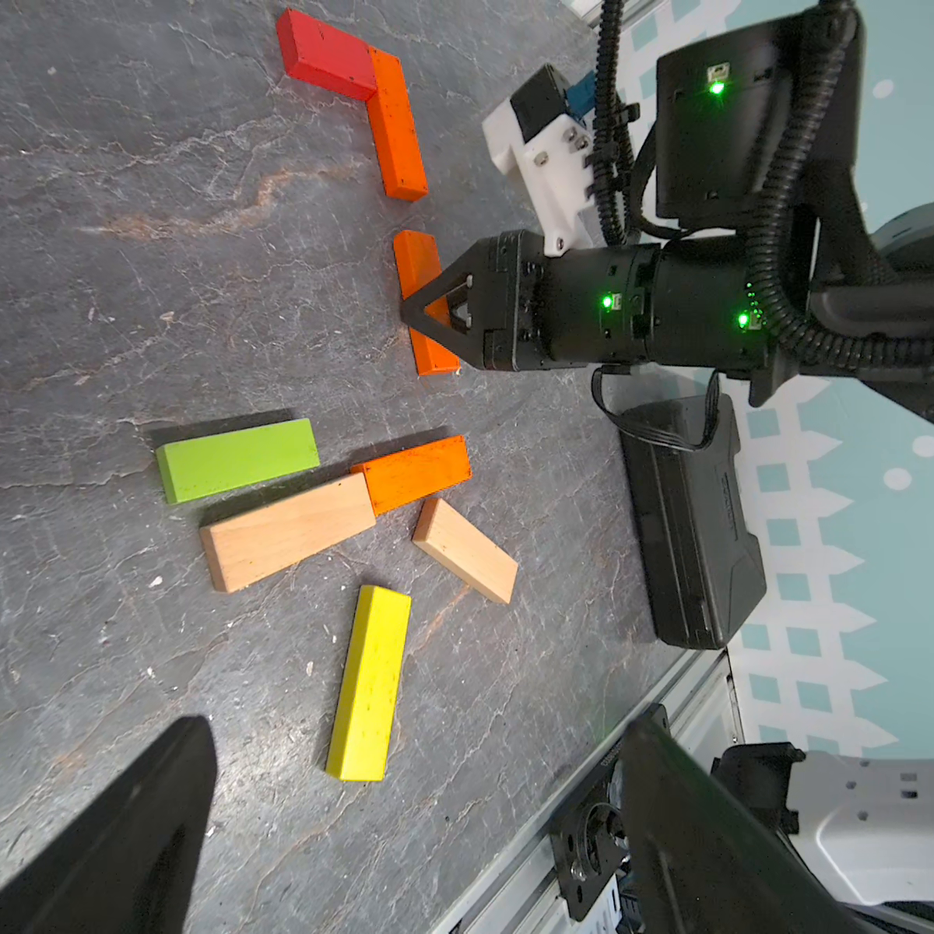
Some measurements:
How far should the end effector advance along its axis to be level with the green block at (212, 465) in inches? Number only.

5.7

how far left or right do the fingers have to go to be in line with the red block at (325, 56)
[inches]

left 2.0

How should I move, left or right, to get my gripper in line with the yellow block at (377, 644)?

left

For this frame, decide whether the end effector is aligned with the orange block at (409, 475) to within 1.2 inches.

No

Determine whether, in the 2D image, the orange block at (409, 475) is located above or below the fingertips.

Above

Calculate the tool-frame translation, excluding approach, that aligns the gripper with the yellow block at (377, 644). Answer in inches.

left 0.7, down 4.9

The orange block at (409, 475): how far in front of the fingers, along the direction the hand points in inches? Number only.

8.4

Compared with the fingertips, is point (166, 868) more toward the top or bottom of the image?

Bottom

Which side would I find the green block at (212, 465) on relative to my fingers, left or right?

left

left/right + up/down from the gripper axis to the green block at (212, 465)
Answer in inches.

left 3.5, down 0.9

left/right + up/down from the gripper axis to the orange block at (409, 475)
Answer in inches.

left 0.1, down 2.5

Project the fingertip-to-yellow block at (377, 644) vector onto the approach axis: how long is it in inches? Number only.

5.7

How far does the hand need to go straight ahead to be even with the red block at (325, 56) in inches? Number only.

12.6

